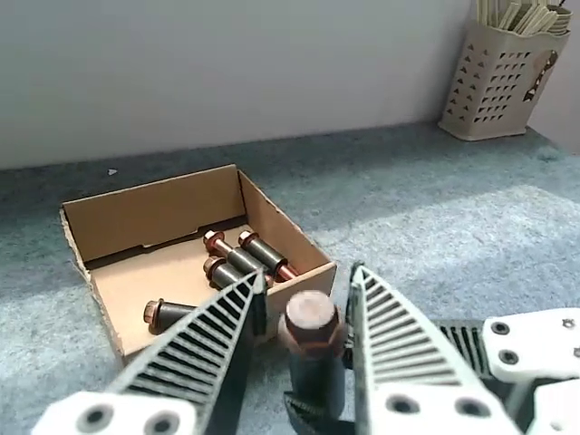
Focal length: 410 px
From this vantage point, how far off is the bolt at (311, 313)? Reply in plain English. That's 12.5 cm.
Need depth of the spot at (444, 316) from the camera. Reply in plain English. That's 33.5 cm.
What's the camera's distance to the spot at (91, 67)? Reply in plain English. Roughly 41.3 cm.
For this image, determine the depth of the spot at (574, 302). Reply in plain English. 36.5 cm or so.
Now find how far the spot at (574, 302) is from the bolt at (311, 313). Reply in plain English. roughly 34.7 cm
